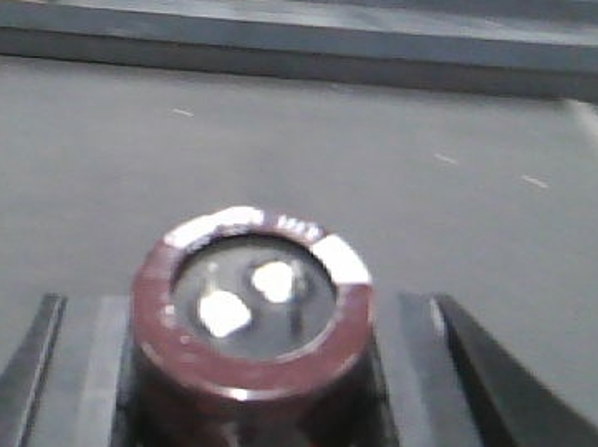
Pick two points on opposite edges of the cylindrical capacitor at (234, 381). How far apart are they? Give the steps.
Physical size ≈ 2.6 cm
Endpoints: (138, 381), (363, 381)
Apparent size = 363 - 138 = 225 px
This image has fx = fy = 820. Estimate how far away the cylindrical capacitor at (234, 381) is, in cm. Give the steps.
Depth = focal length × physical size / apparent size = 820 × 2.6 / 225 = 9.5 cm
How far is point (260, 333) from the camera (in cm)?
9.8
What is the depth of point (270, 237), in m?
0.11
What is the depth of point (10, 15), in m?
1.03
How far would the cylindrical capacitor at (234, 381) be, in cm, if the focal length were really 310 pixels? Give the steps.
Depth = focal length × physical size / apparent size = 310 × 2.6 / 225 = 3.6 cm
